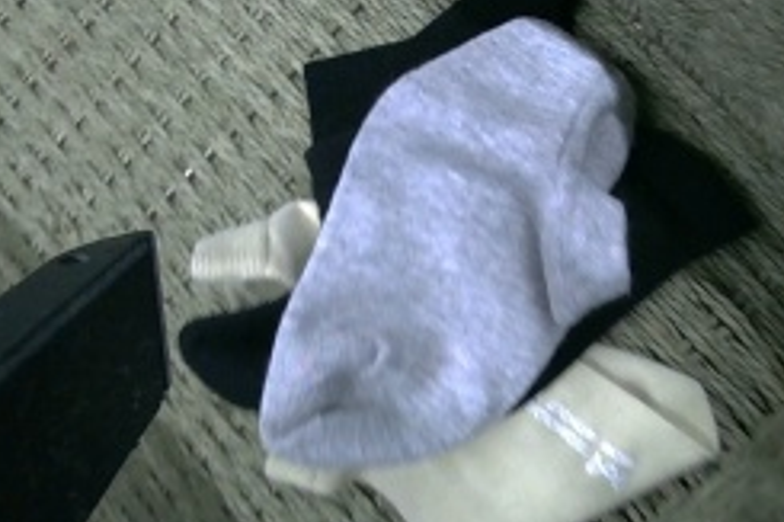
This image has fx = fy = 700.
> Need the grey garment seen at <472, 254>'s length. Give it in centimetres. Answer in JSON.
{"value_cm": 12}
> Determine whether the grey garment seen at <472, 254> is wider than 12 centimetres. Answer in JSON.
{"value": false}
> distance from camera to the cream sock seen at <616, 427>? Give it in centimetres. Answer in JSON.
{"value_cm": 20}
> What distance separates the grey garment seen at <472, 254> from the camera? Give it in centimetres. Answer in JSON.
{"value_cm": 18}
